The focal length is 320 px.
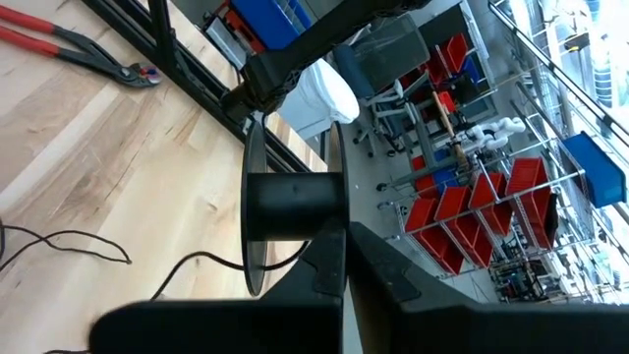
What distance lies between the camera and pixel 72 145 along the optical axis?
1.183 feet

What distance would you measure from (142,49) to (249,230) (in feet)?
1.650

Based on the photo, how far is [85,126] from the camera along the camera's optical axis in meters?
0.380

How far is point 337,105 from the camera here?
1.724m

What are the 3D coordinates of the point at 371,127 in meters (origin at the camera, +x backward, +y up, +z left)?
(-3.944, 0.637, -0.680)

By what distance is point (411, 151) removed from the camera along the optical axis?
3.998 metres

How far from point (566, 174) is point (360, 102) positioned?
185.9 centimetres

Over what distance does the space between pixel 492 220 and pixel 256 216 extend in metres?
3.310

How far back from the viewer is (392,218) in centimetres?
357.1

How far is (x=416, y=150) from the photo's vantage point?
4.043 metres

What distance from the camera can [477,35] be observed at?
4644 mm

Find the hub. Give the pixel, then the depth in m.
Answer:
(332, 218), 0.107 m

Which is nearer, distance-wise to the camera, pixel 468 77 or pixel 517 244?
pixel 517 244

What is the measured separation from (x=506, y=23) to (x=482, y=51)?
52.4 cm

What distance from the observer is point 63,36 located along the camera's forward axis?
1.298 feet

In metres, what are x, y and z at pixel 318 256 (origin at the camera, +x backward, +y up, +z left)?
(-0.076, -0.018, -0.001)

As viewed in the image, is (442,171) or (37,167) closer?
(37,167)

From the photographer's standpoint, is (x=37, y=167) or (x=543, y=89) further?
(x=543, y=89)
